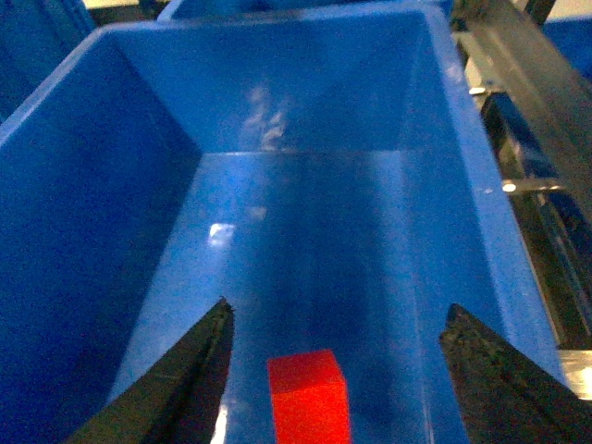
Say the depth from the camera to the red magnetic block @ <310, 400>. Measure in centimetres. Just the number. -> 17.1
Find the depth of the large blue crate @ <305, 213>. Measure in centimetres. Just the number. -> 42.0
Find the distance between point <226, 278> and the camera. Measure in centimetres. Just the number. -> 37.7
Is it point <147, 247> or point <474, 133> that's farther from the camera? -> point <147, 247>
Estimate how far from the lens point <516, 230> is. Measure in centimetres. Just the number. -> 17.6
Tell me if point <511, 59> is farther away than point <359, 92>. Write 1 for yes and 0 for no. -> 1
